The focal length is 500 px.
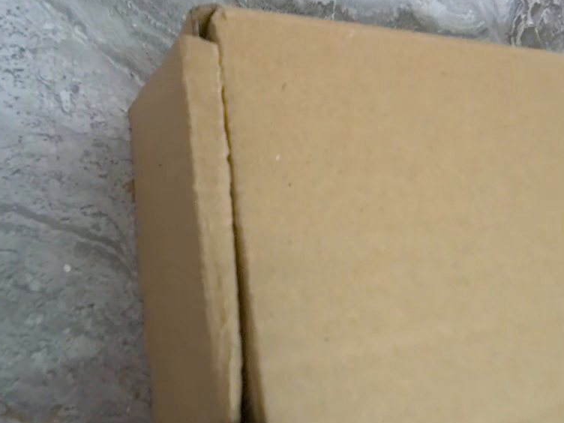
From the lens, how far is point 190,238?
112 millimetres

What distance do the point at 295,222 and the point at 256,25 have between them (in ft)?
0.15

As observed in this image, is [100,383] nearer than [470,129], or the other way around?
[100,383]

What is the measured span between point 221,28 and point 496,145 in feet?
0.30

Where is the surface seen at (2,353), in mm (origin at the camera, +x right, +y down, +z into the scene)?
(-69, 32, 120)

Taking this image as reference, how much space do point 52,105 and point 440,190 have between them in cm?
10.9

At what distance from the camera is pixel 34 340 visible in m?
0.12

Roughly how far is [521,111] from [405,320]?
0.08 meters

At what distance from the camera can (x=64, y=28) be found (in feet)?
0.45

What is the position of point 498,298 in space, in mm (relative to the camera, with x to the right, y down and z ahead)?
(57, 21, 144)

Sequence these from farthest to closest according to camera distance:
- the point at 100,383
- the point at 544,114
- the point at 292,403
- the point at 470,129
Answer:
the point at 544,114 → the point at 470,129 → the point at 100,383 → the point at 292,403

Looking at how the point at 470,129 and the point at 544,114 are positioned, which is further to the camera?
the point at 544,114

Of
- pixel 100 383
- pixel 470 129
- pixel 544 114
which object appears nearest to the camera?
pixel 100 383

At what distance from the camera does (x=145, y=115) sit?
13.3 cm

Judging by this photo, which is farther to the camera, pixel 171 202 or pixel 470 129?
pixel 470 129

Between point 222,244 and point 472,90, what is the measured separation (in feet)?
0.31

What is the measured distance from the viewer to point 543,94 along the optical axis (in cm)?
17.6

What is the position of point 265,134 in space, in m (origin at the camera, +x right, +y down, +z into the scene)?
(-0.005, -0.017, 0.118)

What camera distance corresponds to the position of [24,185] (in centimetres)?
12.7

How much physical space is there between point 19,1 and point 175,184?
0.07 m

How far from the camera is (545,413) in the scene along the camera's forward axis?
14.4 cm

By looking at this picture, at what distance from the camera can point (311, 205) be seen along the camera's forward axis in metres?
0.12

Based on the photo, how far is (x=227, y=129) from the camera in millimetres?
114
